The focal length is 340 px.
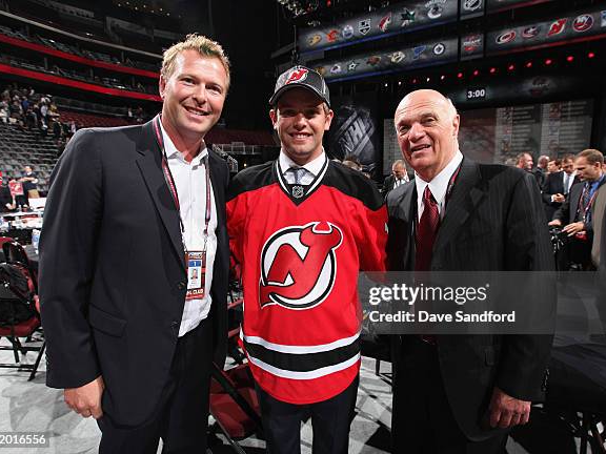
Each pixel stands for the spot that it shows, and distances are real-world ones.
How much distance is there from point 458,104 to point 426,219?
42.0ft

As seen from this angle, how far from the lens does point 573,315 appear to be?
396 cm

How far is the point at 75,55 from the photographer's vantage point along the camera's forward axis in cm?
2141

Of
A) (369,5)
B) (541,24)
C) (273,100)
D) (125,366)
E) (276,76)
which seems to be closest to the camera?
(125,366)

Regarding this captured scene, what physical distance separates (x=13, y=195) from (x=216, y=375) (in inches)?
380

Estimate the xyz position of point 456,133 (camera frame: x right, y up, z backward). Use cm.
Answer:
(64, 39, -144)

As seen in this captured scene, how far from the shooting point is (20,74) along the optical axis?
55.5 feet

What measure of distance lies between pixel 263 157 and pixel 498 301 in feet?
65.1

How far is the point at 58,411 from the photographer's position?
2.58 metres

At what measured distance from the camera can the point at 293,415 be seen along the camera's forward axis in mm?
1467

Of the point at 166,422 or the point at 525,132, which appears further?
the point at 525,132

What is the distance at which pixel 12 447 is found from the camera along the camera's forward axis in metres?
2.24

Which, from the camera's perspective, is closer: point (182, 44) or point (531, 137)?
point (182, 44)

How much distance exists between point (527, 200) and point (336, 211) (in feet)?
2.32

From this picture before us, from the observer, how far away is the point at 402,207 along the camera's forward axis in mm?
1610

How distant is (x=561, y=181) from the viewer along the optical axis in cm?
630

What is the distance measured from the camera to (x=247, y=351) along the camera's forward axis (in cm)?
151

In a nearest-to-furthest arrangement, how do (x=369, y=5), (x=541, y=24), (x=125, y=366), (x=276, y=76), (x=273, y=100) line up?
(x=125, y=366) < (x=273, y=100) < (x=541, y=24) < (x=369, y=5) < (x=276, y=76)

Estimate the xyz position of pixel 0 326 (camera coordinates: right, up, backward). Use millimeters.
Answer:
(-2622, -862, -2933)

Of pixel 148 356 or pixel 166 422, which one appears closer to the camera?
pixel 148 356

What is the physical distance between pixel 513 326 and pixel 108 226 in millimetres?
1538

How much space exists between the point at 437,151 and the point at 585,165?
13.9 ft

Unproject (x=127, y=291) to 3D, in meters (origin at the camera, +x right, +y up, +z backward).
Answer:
(-0.64, -0.24, -1.25)
